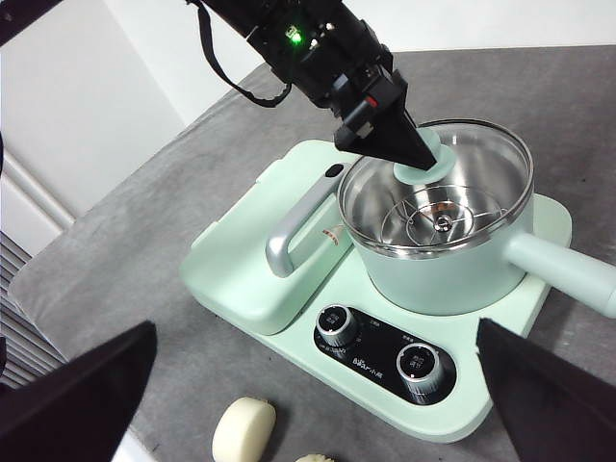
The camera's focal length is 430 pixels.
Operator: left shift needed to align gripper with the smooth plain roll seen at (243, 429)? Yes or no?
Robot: yes
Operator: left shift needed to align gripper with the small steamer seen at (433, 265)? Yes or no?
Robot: no
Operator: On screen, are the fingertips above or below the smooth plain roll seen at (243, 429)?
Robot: above
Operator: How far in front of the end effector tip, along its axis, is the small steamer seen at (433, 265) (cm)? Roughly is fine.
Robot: ~19 centimeters
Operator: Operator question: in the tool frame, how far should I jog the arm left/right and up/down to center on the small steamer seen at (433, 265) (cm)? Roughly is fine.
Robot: right: 9 centimeters, down: 7 centimeters
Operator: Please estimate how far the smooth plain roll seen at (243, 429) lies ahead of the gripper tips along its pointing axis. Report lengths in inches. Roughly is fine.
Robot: ~7 inches
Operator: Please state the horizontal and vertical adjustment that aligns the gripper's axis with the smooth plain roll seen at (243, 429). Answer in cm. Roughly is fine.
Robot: left: 6 centimeters, down: 23 centimeters
